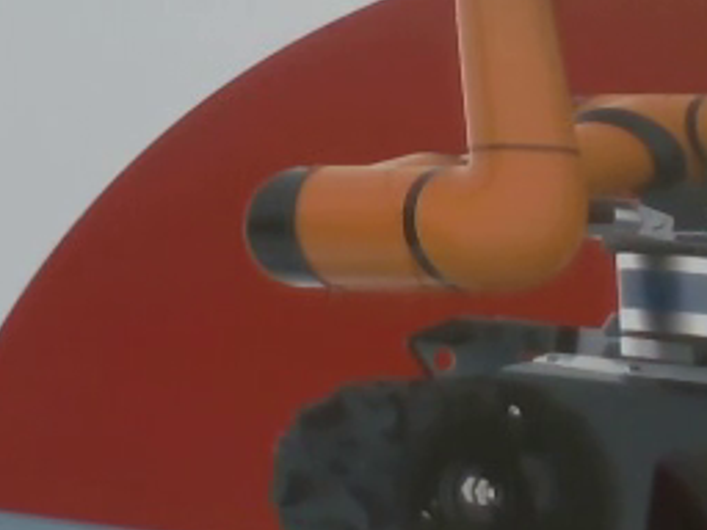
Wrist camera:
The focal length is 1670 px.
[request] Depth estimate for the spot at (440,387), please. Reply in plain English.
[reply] About 218 millimeters.
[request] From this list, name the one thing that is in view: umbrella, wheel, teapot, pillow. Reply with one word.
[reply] Wheel
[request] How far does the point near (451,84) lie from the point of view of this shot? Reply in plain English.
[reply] Estimated at 265 millimeters.
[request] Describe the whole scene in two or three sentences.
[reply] An orange jointed arm with dark bands is shown above a dark vehicle-like base with a chunky black tire. Behind it is a large, dark red rounded shape against a pale grey background. The picture is somewhat blurry.
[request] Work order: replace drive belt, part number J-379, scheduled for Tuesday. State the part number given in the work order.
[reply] J-379
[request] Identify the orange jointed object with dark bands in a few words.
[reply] A robot arm
